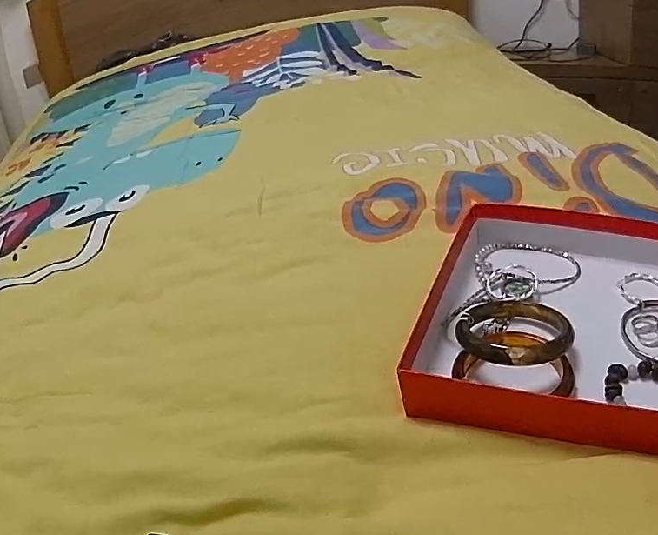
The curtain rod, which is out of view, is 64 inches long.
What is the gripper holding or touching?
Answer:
Nothing that can be seen.
Does the shallow red box at <575, 414> appear deeper in the image than the yellow bedspread at <246, 451>? Write 1 for yes and 0 for no.
Answer:
0
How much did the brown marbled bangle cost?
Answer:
The photo can't show what the bangle cost, so I can't tell.
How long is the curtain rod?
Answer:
64 inches.
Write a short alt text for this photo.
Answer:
An open red box of bracelets and bangles sits on a yellow bed cover with a cartoon dinosaur print.
